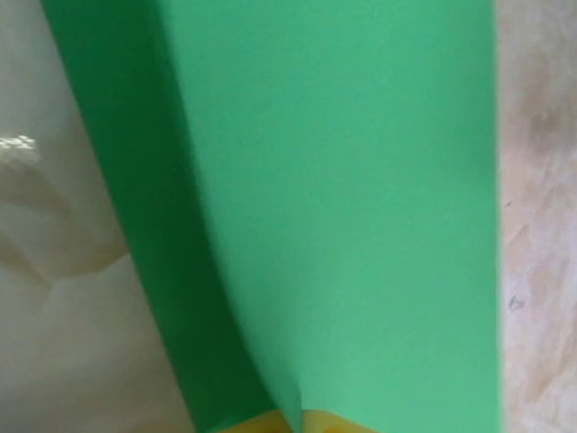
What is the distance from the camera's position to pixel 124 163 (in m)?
0.079

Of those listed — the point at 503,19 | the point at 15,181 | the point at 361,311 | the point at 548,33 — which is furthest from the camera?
the point at 548,33

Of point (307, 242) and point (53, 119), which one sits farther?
point (307, 242)

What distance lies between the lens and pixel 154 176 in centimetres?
8.3

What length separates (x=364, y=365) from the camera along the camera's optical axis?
0.127 metres

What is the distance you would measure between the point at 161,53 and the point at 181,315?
45 mm

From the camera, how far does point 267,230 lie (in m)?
0.100

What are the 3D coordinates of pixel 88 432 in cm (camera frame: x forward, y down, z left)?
(8.1, 3.6, 3.4)

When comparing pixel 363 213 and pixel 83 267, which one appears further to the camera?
pixel 363 213

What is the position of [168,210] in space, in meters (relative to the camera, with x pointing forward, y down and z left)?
(0.085, -0.001, 0.020)

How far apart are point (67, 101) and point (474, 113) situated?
115 millimetres

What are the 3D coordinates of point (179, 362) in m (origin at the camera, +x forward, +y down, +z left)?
(0.090, 0.027, 0.020)

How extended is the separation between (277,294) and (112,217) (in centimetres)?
3.9

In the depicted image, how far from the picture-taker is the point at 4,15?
0.067 metres

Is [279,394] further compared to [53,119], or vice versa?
[279,394]

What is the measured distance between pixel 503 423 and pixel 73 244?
0.628 ft

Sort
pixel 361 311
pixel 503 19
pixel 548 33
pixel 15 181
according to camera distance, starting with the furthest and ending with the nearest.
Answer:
1. pixel 548 33
2. pixel 503 19
3. pixel 361 311
4. pixel 15 181

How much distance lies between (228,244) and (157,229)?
15 millimetres

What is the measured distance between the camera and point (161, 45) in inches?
3.19

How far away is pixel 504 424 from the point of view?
0.648ft

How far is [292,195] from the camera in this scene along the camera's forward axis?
4.08 inches

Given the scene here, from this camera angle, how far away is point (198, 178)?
3.48 inches

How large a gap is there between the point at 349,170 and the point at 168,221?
0.046 m
